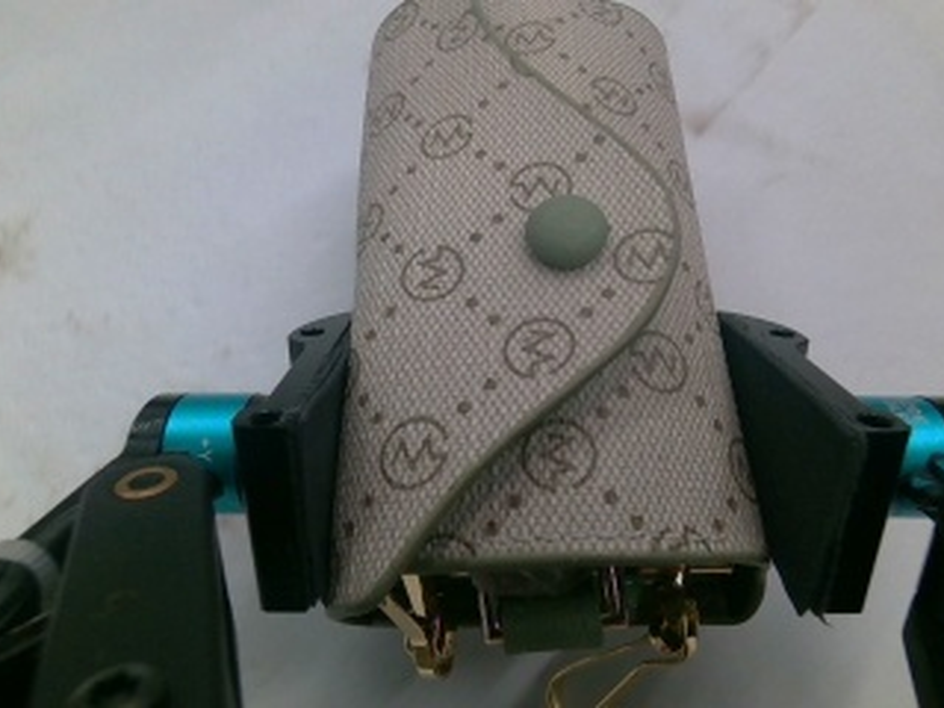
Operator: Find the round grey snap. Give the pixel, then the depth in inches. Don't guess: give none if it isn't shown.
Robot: (567, 234), 3.1 inches
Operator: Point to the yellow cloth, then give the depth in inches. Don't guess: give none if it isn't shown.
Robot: none
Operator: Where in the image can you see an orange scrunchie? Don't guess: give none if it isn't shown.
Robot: none
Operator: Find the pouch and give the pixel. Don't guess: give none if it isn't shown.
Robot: (529, 340)
